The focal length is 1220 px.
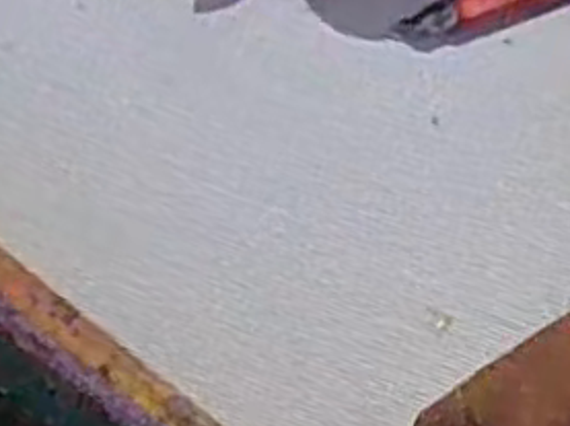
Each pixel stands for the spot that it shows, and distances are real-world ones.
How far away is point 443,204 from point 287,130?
0.095 meters

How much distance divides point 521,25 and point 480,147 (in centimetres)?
7.8

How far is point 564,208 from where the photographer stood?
63.1cm

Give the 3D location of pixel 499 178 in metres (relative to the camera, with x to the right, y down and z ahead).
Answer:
(0.113, -0.018, 0.641)

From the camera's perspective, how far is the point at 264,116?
0.670m

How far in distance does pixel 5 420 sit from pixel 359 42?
0.908 feet

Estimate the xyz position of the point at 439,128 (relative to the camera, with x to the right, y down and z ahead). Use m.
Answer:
(0.083, -0.046, 0.655)

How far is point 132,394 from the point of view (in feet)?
1.820

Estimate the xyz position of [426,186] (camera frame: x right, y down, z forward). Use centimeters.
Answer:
(7.6, -1.4, 65.3)

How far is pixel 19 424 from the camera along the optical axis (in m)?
0.566

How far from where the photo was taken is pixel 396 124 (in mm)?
658

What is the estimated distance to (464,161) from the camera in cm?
64.6

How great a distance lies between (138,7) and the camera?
0.677 metres

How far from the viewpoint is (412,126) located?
0.656 meters

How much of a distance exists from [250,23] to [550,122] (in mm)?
173

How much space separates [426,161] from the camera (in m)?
0.653
